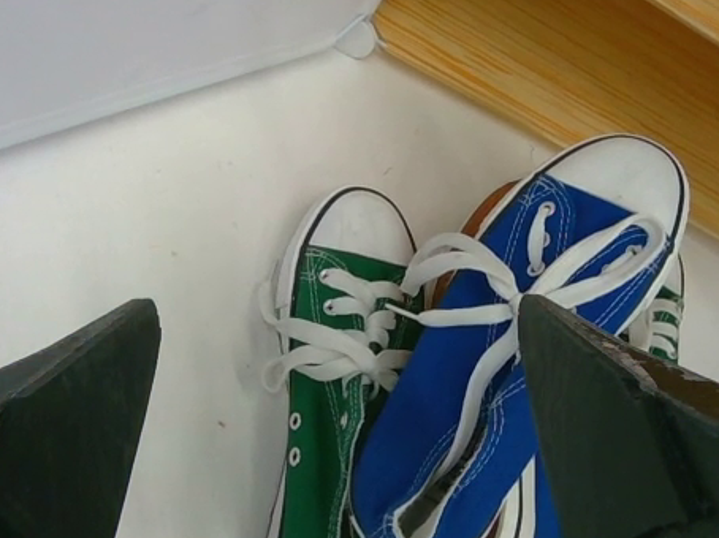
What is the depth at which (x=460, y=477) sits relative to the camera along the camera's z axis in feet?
0.821

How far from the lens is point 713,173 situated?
54.3 cm

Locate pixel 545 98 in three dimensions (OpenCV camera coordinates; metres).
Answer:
(0.154, -0.142, 0.508)

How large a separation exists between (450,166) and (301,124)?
4.60 inches

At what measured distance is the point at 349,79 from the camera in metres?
0.463

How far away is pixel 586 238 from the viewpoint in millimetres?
290

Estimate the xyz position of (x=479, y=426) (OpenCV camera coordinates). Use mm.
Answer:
(49, 65, 261)

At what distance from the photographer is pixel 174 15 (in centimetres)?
32.4

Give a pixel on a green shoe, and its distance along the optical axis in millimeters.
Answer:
(312, 518), 285 millimeters

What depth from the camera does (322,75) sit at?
454 millimetres

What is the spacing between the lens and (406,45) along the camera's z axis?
1.561 ft

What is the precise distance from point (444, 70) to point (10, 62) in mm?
310

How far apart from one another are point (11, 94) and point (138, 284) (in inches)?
4.70

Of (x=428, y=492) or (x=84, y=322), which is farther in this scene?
(x=84, y=322)

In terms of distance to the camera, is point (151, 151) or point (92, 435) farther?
point (151, 151)

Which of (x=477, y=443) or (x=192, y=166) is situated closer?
(x=477, y=443)

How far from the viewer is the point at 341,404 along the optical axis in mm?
298

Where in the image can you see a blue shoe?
(447, 454)

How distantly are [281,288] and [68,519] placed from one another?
26.1 cm
